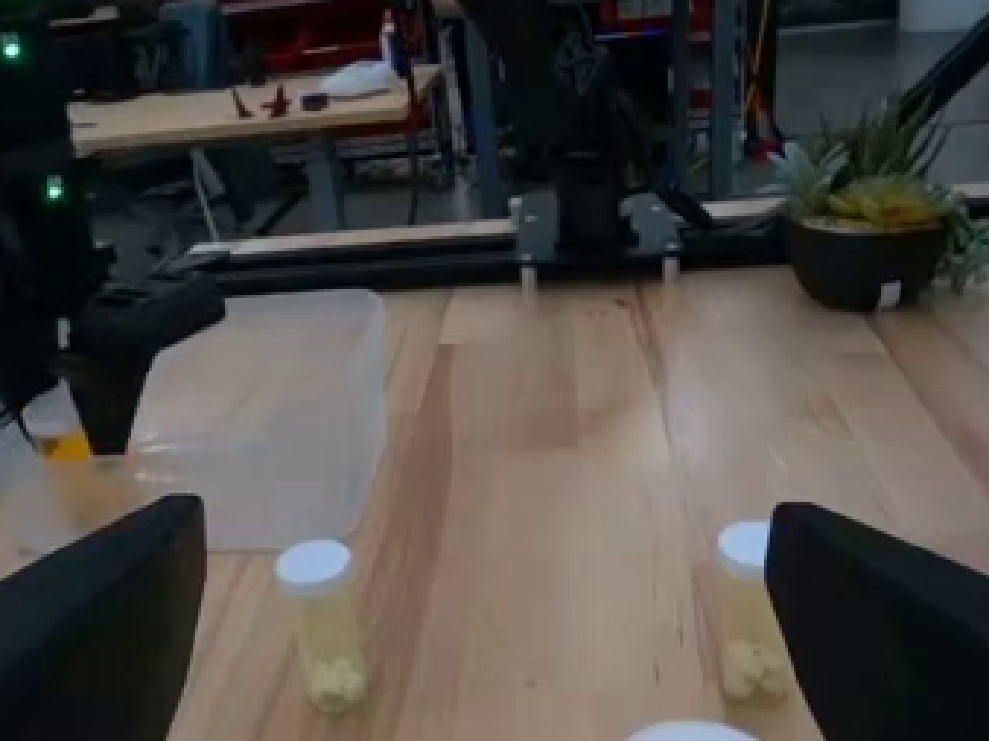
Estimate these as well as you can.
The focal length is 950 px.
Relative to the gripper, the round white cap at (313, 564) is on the left.
